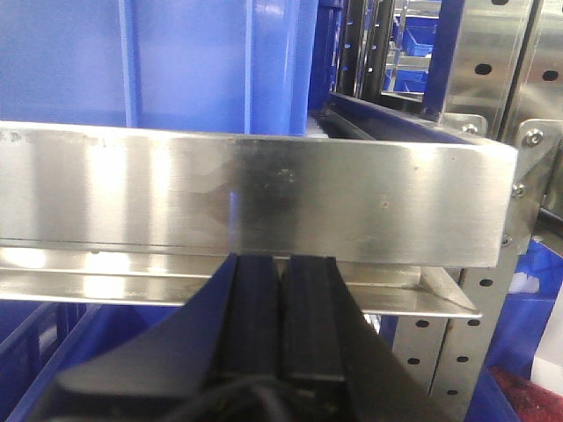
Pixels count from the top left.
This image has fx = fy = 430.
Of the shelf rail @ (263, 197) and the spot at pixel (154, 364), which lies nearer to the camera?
the spot at pixel (154, 364)
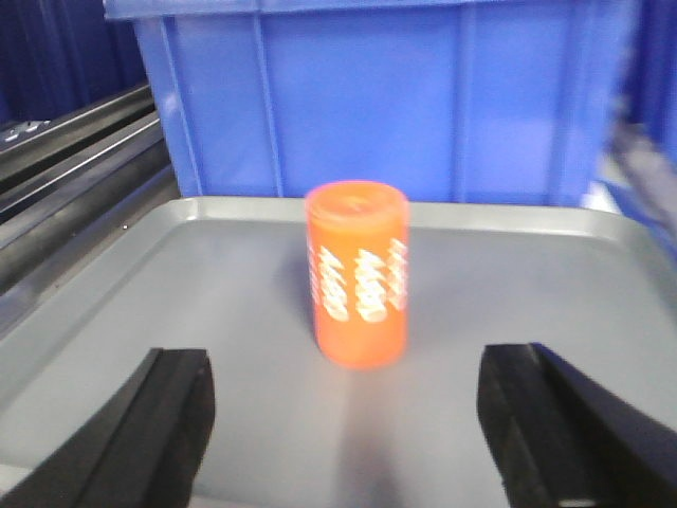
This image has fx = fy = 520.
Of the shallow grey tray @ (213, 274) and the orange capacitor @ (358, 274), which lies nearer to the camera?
the orange capacitor
